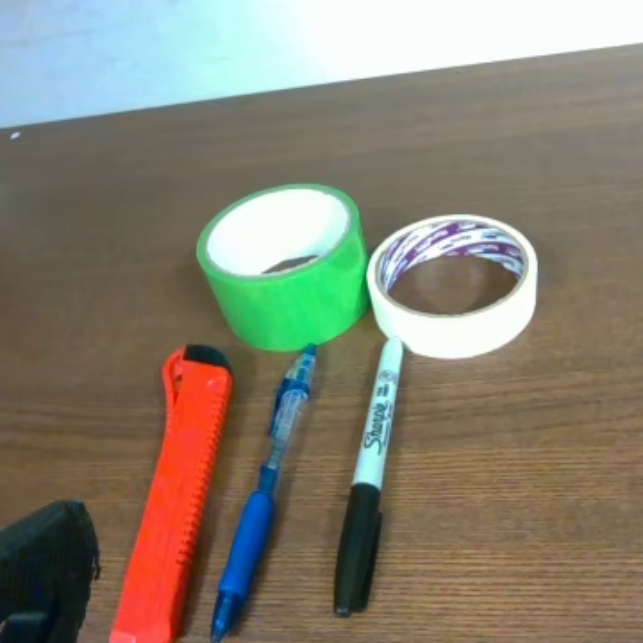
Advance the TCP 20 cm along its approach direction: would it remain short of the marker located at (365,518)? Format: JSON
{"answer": false}

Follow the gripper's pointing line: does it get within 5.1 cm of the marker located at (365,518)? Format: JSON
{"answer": false}

